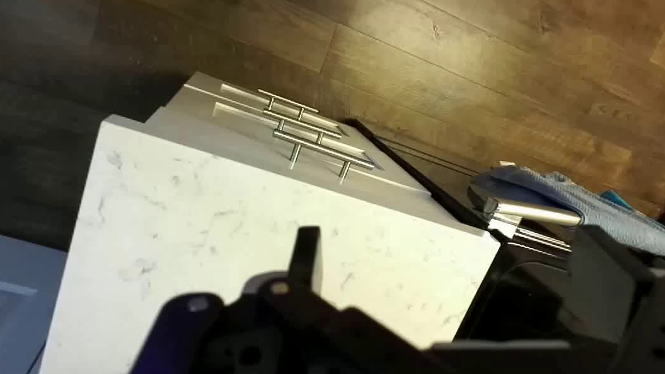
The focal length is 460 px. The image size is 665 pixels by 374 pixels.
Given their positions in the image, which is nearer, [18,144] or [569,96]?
[18,144]

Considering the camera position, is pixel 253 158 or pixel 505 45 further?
pixel 505 45

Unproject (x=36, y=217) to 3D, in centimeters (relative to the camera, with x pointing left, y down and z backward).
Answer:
(87.2, 9.3, -142.9)

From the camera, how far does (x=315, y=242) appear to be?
143mm

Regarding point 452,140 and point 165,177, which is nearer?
point 165,177

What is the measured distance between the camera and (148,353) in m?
0.093

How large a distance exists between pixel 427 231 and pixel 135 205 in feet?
1.105

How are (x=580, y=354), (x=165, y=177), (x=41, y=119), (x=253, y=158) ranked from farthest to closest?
(x=41, y=119) → (x=253, y=158) → (x=165, y=177) → (x=580, y=354)

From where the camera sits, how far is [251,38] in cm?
140.1

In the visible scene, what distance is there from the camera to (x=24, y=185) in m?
1.398

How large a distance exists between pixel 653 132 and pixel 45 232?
7.178 ft

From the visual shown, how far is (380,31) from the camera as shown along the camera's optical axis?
1.461 m

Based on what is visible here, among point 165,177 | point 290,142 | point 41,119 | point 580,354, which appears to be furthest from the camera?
point 41,119

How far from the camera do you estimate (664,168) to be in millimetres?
1832

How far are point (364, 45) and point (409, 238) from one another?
3.370ft

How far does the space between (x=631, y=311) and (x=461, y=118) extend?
156.0cm

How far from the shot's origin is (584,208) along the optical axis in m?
0.753

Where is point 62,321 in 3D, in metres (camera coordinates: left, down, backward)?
(0.297, 0.150, -0.527)

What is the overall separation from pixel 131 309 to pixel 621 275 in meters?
0.528

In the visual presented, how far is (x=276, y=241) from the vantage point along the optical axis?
544 millimetres

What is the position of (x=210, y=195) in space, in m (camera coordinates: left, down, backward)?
(0.134, 0.009, -0.518)

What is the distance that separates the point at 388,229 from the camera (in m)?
0.565

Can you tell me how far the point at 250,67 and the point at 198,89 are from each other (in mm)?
407
